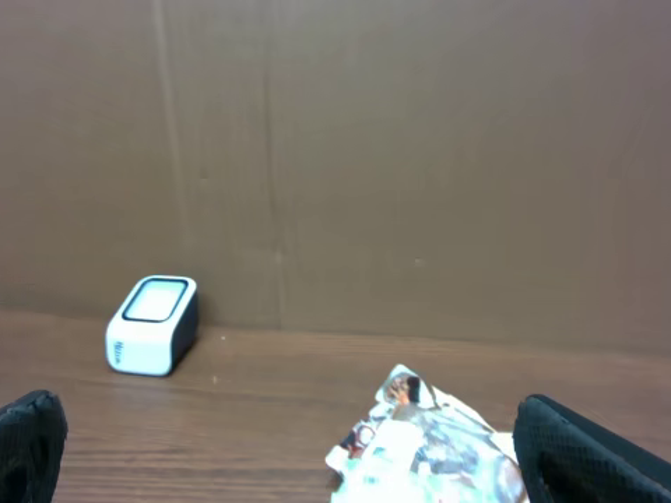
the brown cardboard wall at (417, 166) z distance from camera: 576 millimetres
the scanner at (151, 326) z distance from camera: 551 millimetres
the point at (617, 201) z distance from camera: 558 millimetres
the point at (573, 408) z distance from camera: 503 millimetres
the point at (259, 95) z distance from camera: 571 millimetres
